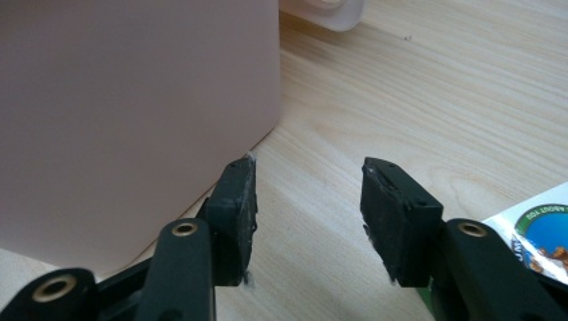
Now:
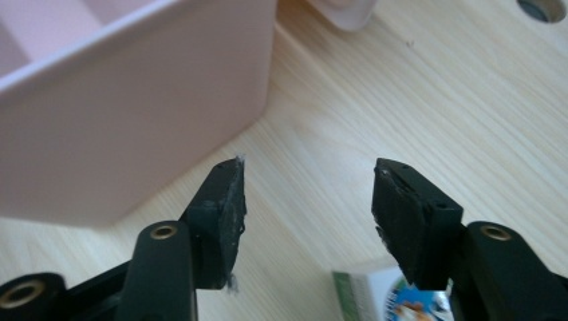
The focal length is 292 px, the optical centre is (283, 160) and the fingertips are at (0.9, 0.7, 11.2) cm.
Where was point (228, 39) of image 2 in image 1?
out of view
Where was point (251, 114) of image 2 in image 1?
[267, 124]
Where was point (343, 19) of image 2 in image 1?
[338, 22]
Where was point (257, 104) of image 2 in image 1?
[273, 113]
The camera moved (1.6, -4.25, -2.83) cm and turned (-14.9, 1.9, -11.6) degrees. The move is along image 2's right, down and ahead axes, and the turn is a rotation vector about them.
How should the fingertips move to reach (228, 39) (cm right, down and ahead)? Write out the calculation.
Same point in image 1: out of view, so can't triangulate
Depth by eye ≈ 12.0 cm
Right of the camera = (x - centre x) × depth / focal length = (228 - 283) × 12.0 / 292 = -2.3 cm
Down from the camera = (y - centre y) × depth / focal length = (39 - 160) × 12.0 / 292 = -5.0 cm
From the fingertips = (right, down, depth) - fingertips = (-2.3, -5.0, 12.0) - (0.9, 0.7, 11.2) = (-3.2, -5.7, 0.8) cm
Between the fingers? no
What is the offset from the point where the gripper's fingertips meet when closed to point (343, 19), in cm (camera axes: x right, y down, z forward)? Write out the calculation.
Same point in image 1: (338, 22)
Lens distortion: small
Without the rotation = (338, 22) rotated by (14.9, -1.9, 11.6) degrees = (376, -68)
Parallax in y = -68 - 19 = -87 px
Pixels from centre = -68 - 160 = -228 px
Depth = (focal length × move down - pixels from centre × move ahead) / parallax = (292 × (-4.25) - (-228) × (-2.83)) / (-87) = (-1241 - 645.24) / (-87) = -1886.24 / (-87) = 21.7 cm
Right of the camera = (x - centre x) × depth / focal length = (343 - 283) × 21.7 / 292 = 4.5 cm
Down from the camera = (y - centre y) × depth / focal length = (19 - 160) × 21.7 / 292 = -10.5 cm
From the fingertips = (right, down, depth) - fingertips = (4.5, -10.5, 21.7) - (0.9, 0.7, 11.2) = (3.6, -11.2, 10.5) cm
Between the fingers? no
